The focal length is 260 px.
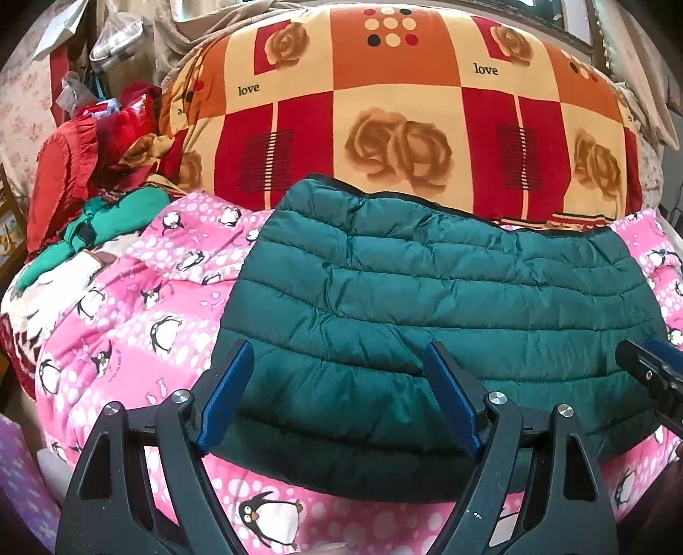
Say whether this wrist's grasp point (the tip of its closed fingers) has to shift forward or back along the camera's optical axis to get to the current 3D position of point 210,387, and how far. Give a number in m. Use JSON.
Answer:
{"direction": "back", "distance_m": 0.050}

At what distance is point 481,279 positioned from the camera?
0.18m

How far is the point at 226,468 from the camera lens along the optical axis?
160 mm

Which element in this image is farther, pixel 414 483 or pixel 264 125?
pixel 264 125

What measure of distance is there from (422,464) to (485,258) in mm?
162

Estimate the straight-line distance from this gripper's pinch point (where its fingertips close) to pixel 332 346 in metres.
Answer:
0.03

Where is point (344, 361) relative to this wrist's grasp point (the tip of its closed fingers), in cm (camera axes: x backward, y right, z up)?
(-2.2, 0.4, -1.4)

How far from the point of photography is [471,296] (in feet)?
0.56

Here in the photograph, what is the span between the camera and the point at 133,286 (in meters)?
0.32

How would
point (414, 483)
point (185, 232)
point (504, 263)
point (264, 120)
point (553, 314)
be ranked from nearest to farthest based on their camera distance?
point (414, 483) < point (553, 314) < point (504, 263) < point (185, 232) < point (264, 120)

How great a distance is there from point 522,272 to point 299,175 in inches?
16.95

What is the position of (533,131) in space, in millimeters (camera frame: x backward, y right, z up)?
(-374, 413, 314)

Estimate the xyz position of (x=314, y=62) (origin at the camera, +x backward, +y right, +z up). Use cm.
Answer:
(-41.8, -5.1, 46.3)

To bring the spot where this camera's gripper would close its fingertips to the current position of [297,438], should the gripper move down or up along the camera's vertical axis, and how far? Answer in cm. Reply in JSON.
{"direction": "down", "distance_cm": 5.4}

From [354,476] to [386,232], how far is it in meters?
0.19

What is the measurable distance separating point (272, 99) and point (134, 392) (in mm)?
590

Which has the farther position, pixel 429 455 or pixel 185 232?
pixel 185 232

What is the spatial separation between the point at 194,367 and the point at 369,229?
221mm

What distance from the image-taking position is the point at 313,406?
0.13m

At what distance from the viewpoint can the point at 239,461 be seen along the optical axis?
131 mm

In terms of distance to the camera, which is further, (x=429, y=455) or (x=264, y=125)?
(x=264, y=125)

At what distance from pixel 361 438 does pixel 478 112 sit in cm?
56.2

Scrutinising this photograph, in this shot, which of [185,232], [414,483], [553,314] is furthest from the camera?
[185,232]

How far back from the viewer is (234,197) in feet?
1.68

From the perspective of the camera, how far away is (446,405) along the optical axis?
0.09m

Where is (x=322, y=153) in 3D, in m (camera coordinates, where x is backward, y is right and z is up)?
(-0.471, -0.031, 0.245)

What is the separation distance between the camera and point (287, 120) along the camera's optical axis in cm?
47.8
